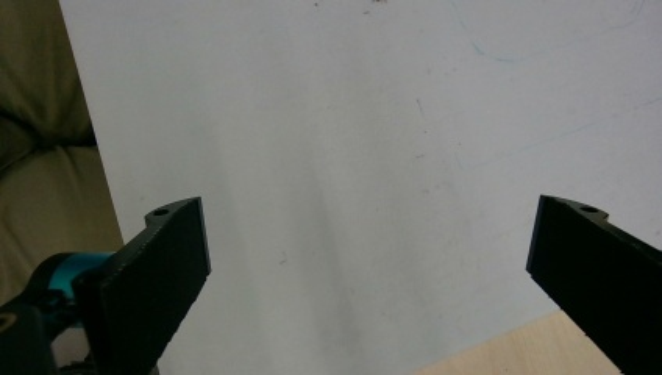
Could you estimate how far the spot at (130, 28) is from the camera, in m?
0.255 meters
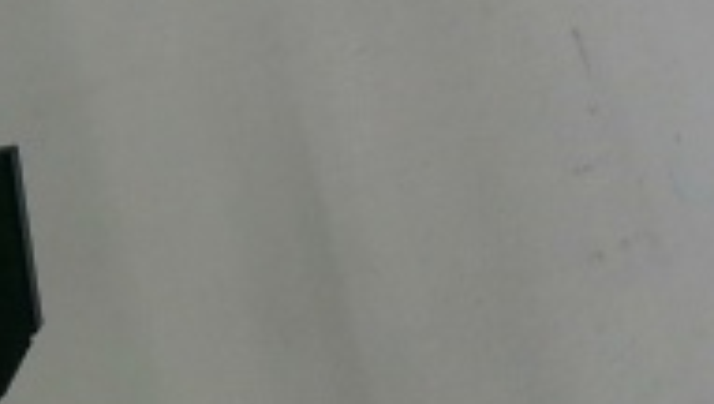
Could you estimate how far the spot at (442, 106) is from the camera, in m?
0.256 meters
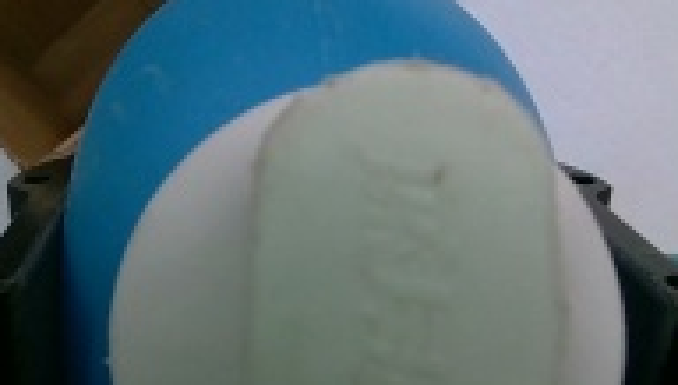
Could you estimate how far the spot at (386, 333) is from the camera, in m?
0.061 meters
